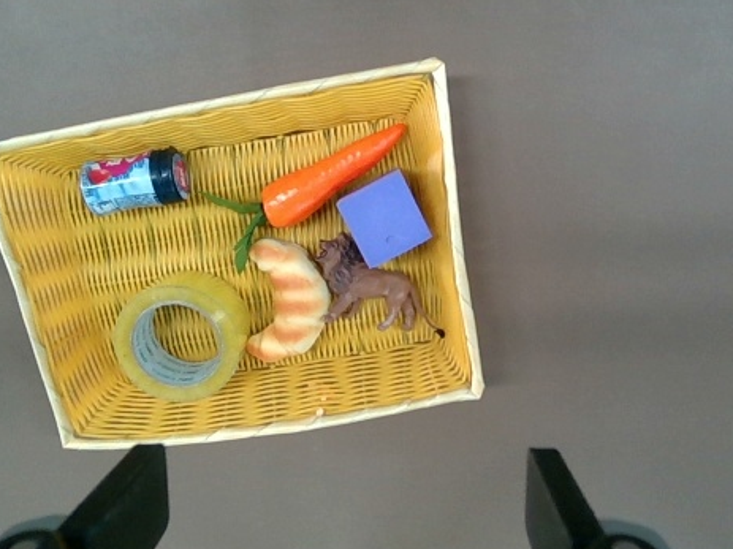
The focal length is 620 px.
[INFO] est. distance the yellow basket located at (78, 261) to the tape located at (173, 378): 14 centimeters.
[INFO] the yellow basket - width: 38 centimeters.
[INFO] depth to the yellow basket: 57 centimeters.
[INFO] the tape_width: 11 centimeters.
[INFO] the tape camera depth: 56 centimeters.
